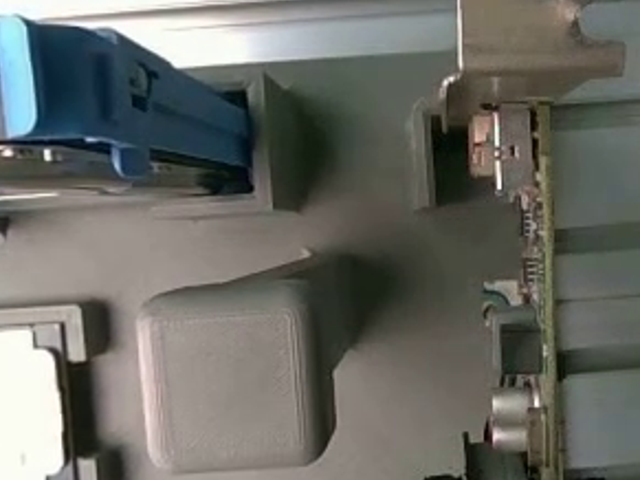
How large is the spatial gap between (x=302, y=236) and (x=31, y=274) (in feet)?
0.287

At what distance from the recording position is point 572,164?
270mm

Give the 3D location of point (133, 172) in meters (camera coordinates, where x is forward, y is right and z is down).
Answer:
(0.158, -0.032, -0.012)

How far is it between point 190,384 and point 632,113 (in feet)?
0.607

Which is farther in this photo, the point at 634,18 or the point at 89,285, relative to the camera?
the point at 89,285

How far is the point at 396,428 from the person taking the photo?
278 millimetres

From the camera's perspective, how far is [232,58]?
0.286 metres

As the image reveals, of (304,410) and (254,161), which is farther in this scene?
(254,161)

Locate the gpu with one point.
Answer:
(537, 307)

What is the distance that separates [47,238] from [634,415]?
198 millimetres

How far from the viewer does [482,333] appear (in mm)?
273

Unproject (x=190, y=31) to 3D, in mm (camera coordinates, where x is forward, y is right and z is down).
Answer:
(288, -40, -66)

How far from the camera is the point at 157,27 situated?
28.9 cm

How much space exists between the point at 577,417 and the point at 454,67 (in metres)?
0.120

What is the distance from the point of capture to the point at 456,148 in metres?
0.262

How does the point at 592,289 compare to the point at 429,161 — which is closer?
the point at 429,161

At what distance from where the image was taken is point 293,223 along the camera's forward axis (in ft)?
0.921

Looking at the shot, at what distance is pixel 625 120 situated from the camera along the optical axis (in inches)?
10.52
